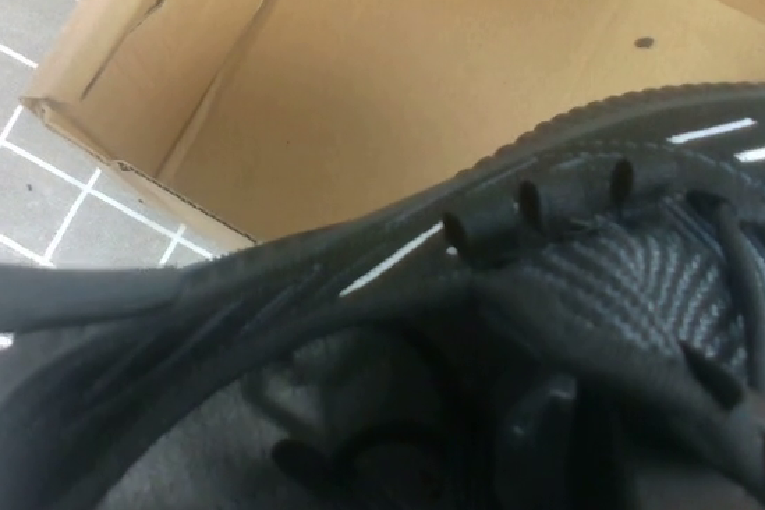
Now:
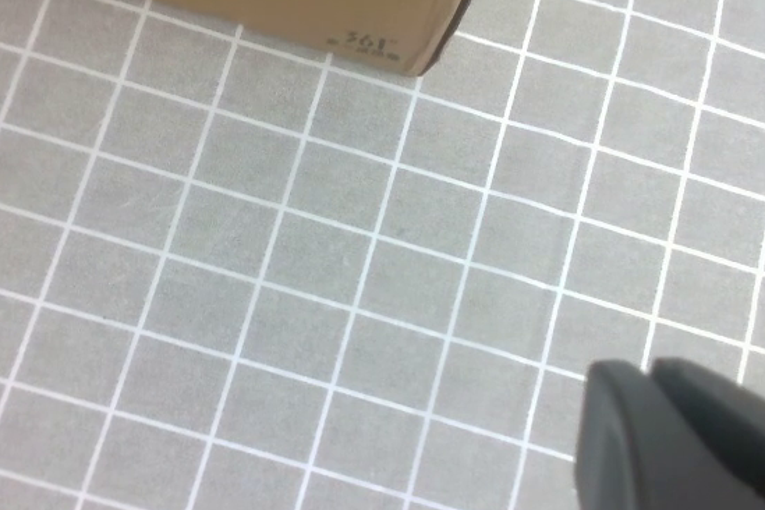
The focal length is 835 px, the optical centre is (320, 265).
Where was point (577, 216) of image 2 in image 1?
out of view
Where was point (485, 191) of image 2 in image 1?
out of view
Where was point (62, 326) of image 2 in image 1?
out of view
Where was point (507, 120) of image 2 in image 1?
out of view
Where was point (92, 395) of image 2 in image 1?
out of view
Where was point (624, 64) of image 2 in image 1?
out of view
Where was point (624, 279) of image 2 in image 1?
out of view
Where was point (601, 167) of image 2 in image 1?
out of view
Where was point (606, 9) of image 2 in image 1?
out of view
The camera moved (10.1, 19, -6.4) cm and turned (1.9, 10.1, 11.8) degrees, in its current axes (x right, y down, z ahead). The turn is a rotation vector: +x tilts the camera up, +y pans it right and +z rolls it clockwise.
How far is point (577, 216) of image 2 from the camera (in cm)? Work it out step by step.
In image 1: out of view, so can't triangulate
Estimated depth: about 42.9 cm
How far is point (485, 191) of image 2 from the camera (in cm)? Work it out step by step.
In image 1: out of view, so can't triangulate
Estimated depth: about 42.8 cm
